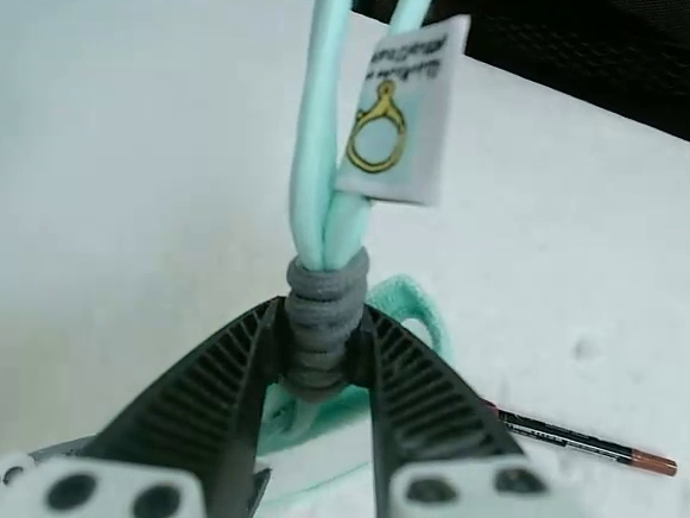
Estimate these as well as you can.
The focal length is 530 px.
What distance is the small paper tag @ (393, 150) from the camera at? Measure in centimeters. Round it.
I'd say 11 centimeters.
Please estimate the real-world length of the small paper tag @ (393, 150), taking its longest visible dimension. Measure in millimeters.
35 millimeters.
